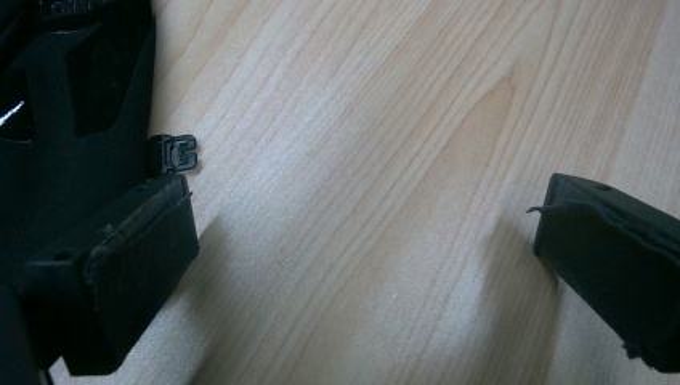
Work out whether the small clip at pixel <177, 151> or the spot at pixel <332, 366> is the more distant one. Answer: the small clip at pixel <177, 151>
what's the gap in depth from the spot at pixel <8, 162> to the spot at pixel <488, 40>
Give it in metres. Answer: roughly 0.036 metres
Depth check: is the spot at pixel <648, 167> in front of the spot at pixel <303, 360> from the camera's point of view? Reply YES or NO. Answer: NO
